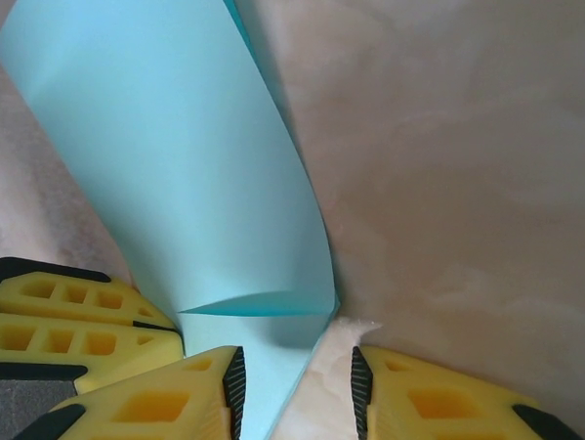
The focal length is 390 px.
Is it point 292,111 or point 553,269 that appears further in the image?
point 292,111

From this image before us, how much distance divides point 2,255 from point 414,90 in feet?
1.047

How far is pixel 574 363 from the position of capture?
0.206ft

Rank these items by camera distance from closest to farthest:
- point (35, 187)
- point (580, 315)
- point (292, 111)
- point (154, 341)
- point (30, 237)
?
point (580, 315) < point (292, 111) < point (154, 341) < point (35, 187) < point (30, 237)

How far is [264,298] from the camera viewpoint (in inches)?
4.24

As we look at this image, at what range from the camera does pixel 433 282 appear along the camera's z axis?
0.074 metres

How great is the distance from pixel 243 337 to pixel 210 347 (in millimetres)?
22

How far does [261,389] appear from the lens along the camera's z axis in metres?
0.125

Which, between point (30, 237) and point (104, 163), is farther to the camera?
point (30, 237)

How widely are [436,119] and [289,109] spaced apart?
0.030 meters

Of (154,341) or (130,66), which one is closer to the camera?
(130,66)

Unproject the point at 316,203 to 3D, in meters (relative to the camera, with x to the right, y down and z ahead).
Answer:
(0.005, -0.004, 0.085)

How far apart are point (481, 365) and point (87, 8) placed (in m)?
0.136

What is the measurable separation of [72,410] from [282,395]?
69 mm

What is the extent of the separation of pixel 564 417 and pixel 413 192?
0.048 meters

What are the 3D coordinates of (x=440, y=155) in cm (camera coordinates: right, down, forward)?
(2.5, -1.1, 6.5)

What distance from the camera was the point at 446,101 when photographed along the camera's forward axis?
6.1 cm

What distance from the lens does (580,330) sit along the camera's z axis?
2.39 inches

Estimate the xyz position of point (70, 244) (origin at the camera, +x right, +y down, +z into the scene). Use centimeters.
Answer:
(-10.7, 1.2, 18.5)

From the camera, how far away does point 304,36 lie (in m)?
0.072

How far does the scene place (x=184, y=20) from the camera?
8.9 centimetres

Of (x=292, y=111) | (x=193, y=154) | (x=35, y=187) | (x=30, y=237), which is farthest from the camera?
(x=30, y=237)

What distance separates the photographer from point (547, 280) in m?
0.061
